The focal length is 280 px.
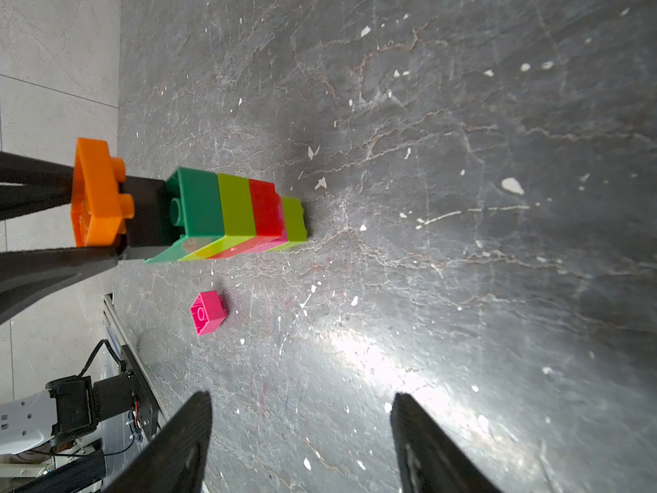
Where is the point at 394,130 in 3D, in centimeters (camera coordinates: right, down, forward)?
(3.7, -6.3, 16.4)

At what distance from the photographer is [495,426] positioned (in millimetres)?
137

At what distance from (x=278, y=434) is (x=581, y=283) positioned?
234 mm

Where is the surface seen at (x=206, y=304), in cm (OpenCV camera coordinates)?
(-12.5, 5.5, 27.3)

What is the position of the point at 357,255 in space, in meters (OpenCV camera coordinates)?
(0.018, 0.005, 0.182)

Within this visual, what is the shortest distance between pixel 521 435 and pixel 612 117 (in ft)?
0.413

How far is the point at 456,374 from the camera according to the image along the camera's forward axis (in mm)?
147

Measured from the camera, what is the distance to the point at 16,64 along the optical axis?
1.573 ft

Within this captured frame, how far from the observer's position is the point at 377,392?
0.576ft

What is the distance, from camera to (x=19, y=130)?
499 mm

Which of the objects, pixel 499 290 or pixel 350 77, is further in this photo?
pixel 350 77

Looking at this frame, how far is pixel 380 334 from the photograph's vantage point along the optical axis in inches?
6.85

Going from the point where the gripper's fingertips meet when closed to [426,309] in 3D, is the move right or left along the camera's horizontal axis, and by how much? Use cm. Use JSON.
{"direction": "right", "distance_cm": 6.0}

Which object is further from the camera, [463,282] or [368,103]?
[368,103]

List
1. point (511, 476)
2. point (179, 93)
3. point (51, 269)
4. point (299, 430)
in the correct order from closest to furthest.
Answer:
point (51, 269)
point (511, 476)
point (299, 430)
point (179, 93)

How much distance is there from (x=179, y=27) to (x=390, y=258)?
0.394 m

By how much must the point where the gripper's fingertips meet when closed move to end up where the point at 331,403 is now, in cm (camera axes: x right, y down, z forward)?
(0.9, 5.4, 10.5)

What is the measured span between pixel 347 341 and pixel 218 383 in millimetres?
198

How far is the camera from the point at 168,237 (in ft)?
0.412

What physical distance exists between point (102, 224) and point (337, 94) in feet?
0.511

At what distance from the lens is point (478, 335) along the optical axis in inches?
5.52

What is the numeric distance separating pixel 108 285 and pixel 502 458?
85.5 cm

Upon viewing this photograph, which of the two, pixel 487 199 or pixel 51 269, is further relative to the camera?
pixel 487 199

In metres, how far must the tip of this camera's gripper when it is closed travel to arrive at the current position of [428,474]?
0.040

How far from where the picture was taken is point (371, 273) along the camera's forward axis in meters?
0.176

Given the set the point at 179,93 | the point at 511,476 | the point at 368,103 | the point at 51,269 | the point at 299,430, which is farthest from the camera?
the point at 179,93

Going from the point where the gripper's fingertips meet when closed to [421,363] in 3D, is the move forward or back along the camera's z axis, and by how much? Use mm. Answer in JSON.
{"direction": "forward", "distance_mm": 64}
